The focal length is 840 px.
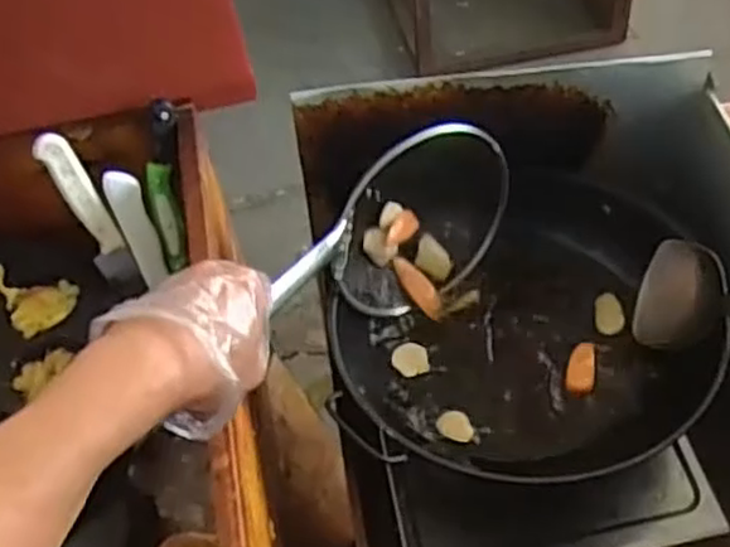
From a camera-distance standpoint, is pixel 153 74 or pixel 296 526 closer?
pixel 153 74

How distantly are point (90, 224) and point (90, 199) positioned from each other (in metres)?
0.02

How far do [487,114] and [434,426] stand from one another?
11.26 inches

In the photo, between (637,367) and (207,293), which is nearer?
(207,293)

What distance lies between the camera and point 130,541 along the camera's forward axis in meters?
0.71

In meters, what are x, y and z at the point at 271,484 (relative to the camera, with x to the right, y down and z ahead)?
(-0.125, 0.285, 1.148)

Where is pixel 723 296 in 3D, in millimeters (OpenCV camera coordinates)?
(292, 19, 675)

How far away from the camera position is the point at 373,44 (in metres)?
2.41

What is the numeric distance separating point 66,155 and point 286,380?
19.15 inches

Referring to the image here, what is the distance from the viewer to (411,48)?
2371 mm

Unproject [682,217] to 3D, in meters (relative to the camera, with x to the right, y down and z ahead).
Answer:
(0.298, -0.053, 0.777)

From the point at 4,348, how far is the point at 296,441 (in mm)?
504

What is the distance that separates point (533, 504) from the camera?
2.414 ft

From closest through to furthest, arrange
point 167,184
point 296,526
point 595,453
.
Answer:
1. point 595,453
2. point 167,184
3. point 296,526

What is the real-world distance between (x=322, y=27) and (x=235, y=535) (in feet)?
7.73

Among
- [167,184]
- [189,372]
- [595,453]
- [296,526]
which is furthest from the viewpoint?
[296,526]

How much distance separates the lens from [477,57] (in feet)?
7.81

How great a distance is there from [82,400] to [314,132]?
0.41 metres

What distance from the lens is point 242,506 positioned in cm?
54.9

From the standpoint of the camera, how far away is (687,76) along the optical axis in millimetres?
755

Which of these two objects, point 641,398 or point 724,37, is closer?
point 641,398

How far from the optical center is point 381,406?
28.96 inches

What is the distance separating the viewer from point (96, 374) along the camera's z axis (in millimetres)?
423
